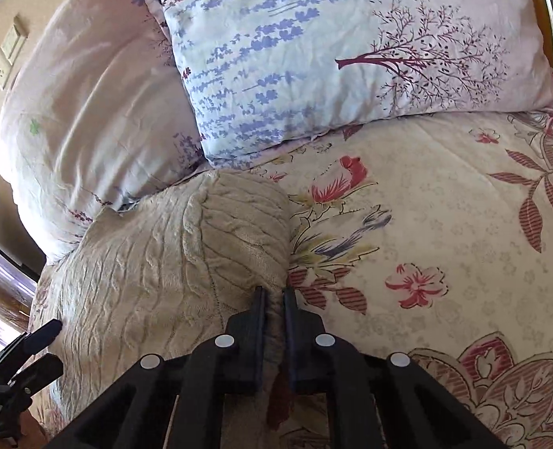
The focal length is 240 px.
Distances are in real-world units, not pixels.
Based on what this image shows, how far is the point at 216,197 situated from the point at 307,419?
0.129 metres

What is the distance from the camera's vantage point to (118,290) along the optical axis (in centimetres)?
12.0

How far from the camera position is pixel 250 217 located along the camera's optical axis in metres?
0.137

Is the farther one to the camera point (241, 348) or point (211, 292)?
point (211, 292)

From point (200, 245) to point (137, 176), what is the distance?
0.185 meters

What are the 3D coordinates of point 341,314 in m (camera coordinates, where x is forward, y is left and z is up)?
(0.108, -0.032, -0.043)

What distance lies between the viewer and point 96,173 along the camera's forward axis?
0.231 m

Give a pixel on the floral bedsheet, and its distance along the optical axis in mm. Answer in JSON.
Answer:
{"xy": [452, 222], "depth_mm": 107}

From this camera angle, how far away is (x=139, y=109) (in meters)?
0.206

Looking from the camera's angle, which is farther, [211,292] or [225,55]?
[225,55]

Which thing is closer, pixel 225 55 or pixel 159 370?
pixel 159 370

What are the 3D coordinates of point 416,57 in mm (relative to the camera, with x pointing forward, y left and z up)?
(114, -94, 114)

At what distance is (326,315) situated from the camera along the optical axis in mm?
111

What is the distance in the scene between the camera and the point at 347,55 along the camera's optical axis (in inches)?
5.11

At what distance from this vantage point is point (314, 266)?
0.132 meters

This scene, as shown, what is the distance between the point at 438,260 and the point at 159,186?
276 millimetres

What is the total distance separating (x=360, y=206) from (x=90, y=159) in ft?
0.950

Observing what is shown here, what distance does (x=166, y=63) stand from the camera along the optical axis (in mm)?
192
